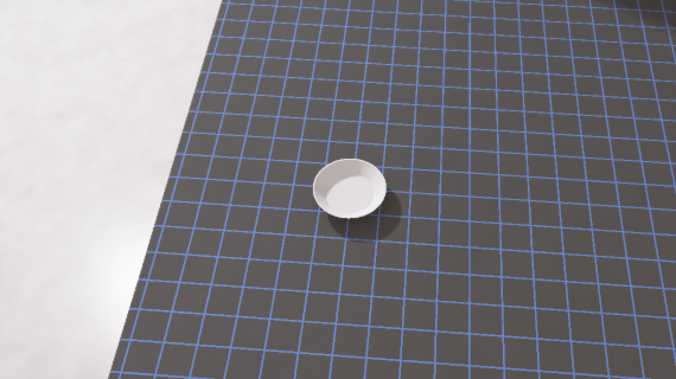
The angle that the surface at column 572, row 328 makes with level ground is 0°.
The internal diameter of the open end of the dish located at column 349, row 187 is 5.7cm.
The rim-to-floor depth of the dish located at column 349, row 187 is 0.8cm.
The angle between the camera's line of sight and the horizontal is 55°.
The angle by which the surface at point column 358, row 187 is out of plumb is 90°.
